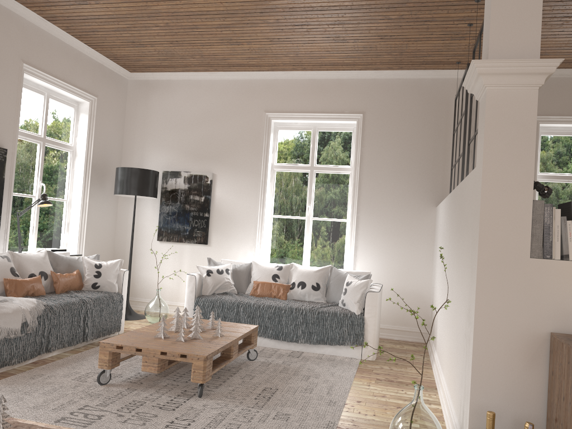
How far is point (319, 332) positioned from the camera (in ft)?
15.3

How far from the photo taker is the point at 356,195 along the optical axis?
19.2 feet

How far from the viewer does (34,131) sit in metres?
5.30

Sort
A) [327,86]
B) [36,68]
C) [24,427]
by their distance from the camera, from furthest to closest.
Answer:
[327,86]
[36,68]
[24,427]

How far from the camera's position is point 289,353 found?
4.63 meters

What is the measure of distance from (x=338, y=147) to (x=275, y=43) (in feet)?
5.12

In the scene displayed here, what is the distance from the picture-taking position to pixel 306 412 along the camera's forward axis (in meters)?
3.11

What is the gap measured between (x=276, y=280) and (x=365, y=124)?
2.14m

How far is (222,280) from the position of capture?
204 inches

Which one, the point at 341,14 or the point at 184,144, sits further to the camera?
the point at 184,144

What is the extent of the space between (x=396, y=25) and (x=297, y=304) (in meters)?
2.79

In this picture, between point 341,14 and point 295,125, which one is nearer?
point 341,14

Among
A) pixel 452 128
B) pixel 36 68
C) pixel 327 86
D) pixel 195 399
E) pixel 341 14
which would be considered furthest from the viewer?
pixel 327 86

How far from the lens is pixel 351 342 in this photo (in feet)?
15.1

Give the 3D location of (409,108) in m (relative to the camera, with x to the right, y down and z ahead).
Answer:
(1.44, -1.23, 5.76)

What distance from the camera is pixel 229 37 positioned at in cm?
510

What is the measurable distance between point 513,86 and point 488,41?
10.4 inches

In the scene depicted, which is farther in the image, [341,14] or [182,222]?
[182,222]

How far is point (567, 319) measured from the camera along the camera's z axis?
2.26 meters

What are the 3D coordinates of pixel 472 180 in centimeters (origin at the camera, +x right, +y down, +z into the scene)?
(102, -19, 271)

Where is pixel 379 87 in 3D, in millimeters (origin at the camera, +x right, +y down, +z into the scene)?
(1098, -1494, 5850)

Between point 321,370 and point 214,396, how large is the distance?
114 cm

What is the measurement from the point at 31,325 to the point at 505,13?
3712mm
